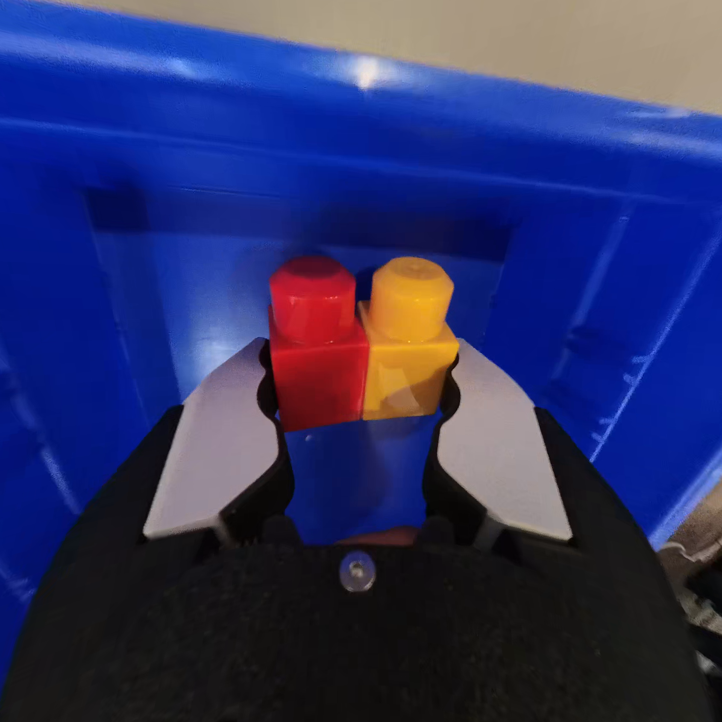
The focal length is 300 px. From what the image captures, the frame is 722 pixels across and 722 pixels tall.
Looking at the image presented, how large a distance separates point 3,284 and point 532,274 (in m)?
0.190

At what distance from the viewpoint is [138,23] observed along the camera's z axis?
0.032 metres

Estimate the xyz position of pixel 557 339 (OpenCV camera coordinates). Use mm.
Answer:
(79, -9, 121)

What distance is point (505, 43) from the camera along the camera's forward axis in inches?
4.47

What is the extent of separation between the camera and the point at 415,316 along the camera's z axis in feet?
0.310

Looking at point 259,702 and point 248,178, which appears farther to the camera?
point 248,178

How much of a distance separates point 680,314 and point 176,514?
0.440 ft

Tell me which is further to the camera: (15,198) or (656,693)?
(15,198)

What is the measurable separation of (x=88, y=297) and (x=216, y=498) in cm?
11.6

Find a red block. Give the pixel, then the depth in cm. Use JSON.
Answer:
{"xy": [318, 363], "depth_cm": 9.7}

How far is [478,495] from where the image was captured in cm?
6.5

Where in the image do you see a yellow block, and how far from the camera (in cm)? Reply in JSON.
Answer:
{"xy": [408, 359], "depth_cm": 10.3}

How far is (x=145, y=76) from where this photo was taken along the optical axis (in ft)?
0.116

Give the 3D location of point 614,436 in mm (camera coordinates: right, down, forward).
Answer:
(86, 25, 102)

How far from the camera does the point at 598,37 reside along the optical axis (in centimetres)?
11.6

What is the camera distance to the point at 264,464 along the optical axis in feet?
0.232

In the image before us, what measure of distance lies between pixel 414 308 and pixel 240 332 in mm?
97

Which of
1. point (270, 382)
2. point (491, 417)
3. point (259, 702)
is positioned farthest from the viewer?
point (270, 382)

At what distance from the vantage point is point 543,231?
4.88 inches
